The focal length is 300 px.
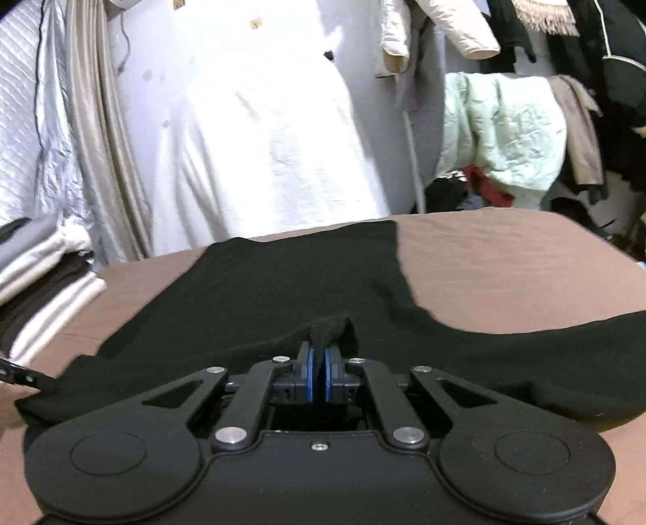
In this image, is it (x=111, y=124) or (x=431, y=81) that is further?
(x=111, y=124)

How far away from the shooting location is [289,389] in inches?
3.75

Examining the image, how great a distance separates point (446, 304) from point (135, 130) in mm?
1597

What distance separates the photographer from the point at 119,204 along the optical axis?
3.713ft

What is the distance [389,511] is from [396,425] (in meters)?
0.03

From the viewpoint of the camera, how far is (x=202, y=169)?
2.769ft

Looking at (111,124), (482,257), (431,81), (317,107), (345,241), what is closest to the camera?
(482,257)

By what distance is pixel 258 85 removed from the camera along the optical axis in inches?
30.86

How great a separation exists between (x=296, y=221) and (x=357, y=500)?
33.55 inches

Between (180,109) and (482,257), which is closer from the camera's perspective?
(482,257)

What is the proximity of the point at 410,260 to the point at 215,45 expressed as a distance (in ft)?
4.34

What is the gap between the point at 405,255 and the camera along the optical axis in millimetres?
422

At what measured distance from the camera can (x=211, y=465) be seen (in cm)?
4.7

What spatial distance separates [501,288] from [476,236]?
171 millimetres

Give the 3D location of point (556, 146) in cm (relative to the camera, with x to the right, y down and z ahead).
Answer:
(75.8, -43.3, 65.7)

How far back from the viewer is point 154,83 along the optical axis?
107.7 centimetres

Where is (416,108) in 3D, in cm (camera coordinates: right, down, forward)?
(29.0, -51.7, 74.7)

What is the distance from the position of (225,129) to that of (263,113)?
5.07 inches

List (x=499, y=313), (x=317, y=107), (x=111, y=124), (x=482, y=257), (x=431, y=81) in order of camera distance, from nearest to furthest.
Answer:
(x=499, y=313)
(x=482, y=257)
(x=431, y=81)
(x=317, y=107)
(x=111, y=124)

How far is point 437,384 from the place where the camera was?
8.0cm

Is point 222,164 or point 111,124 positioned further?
point 111,124

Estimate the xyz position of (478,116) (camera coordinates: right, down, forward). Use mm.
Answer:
(508, -526, 748)

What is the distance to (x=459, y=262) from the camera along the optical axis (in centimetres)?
37.0
